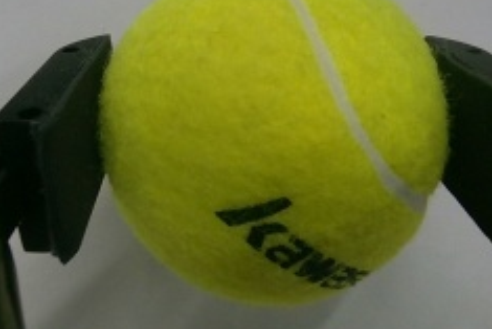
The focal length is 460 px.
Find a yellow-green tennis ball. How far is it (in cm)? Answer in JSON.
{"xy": [275, 103], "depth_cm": 7.2}
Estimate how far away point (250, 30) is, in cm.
7.6
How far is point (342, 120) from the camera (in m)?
0.072
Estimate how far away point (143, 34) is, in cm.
8.6
